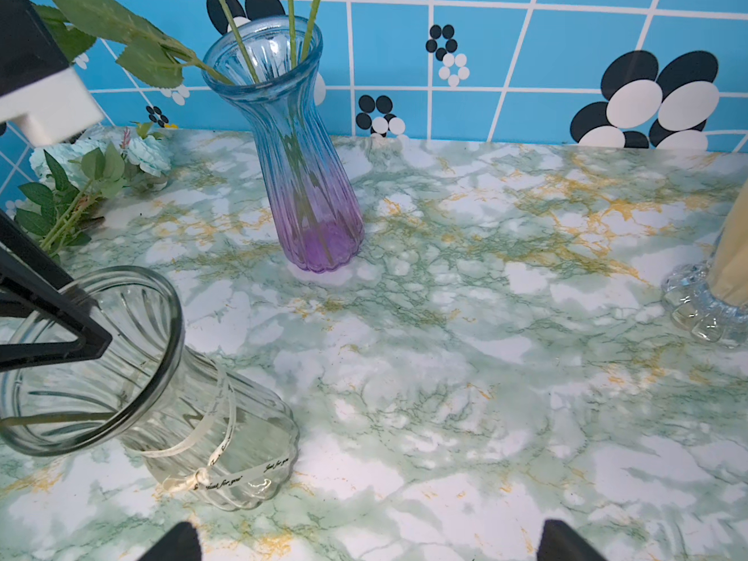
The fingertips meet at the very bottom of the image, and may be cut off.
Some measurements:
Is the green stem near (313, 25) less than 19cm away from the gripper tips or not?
no

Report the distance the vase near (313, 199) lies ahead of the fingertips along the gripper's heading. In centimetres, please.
roughly 33cm

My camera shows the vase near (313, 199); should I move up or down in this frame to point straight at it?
up

